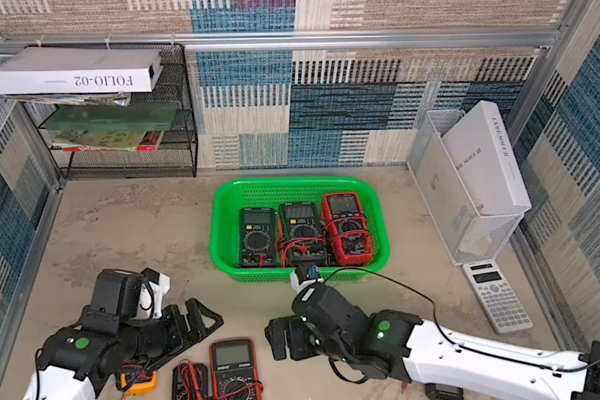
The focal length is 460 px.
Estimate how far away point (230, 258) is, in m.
1.046
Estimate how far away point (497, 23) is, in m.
0.957
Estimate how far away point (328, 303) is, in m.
0.607
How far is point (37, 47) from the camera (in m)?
0.929
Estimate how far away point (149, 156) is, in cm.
120.8
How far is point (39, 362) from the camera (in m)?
0.525
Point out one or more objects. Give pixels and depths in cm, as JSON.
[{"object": "white folio box", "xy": [140, 69], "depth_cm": 80.7}, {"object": "white box in holder", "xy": [478, 150], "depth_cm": 98.6}, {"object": "clear file holder", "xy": [465, 173], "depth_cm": 101.8}, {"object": "large red multimeter", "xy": [237, 390], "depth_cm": 83.2}, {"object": "black wire shelf", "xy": [141, 136], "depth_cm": 104.1}, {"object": "black multimeter with leads", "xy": [189, 381], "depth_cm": 84.2}]
